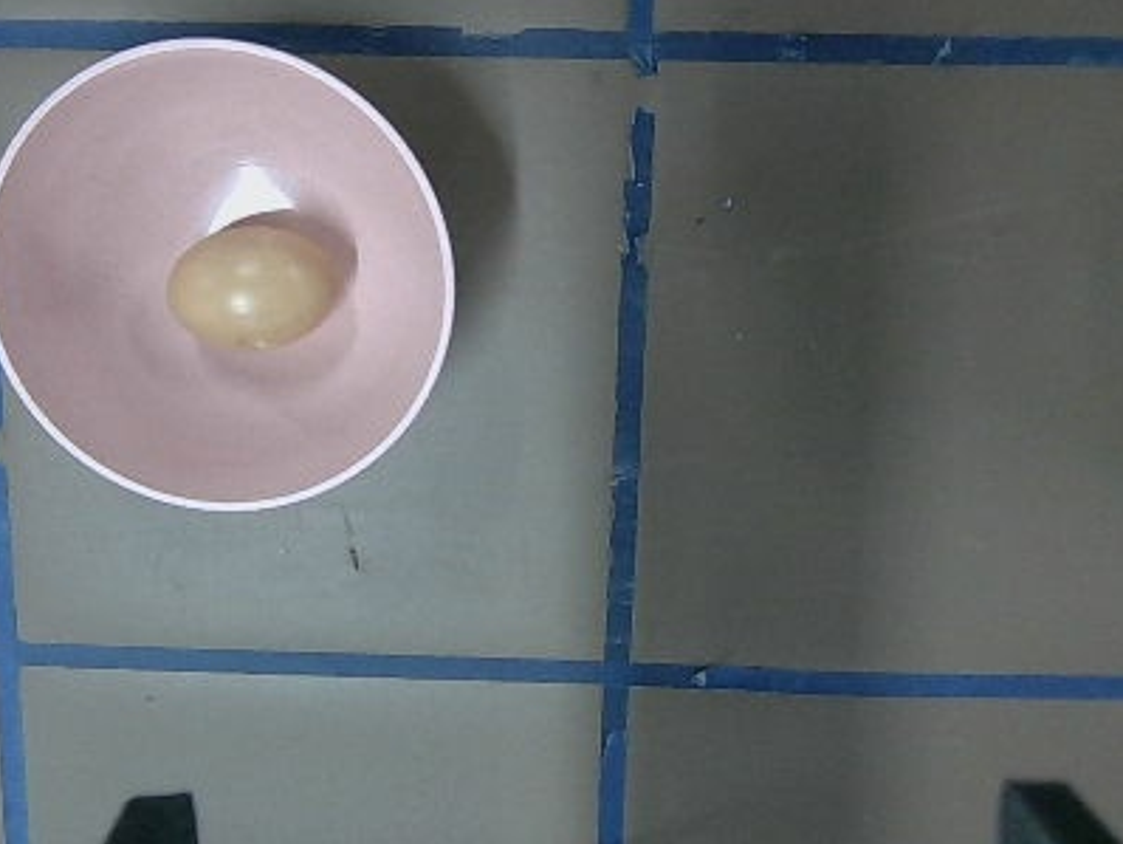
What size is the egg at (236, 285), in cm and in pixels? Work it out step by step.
Actual size ≈ 5.8 cm
Edge pixels: (167, 285), (340, 285)
Size in the image = 340 − 167 = 173 px
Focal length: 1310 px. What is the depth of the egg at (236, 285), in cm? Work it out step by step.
Distance = focal length × actual size / size in the image = 1310 × 5.8 / 173 = 43.9 cm
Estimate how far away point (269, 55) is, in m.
0.390
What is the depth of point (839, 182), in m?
0.460
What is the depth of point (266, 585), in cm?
50.3
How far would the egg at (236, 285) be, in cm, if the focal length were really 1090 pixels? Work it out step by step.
Distance = focal length × actual size / size in the image = 1090 × 5.8 / 173 = 36.5 cm
